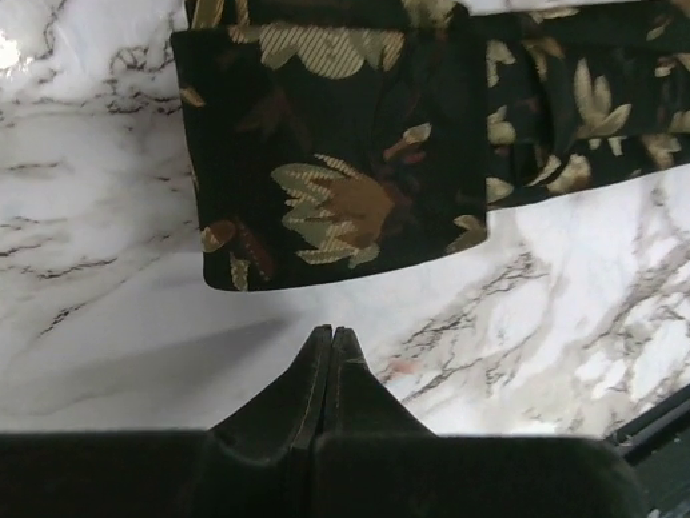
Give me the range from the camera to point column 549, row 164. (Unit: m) 0.176 m
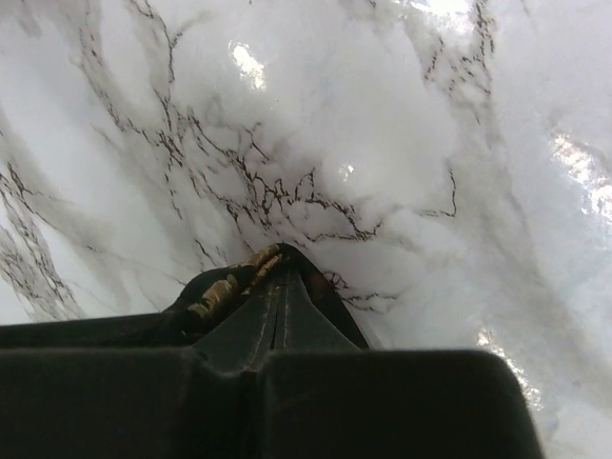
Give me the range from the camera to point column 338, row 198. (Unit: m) 0.140 m
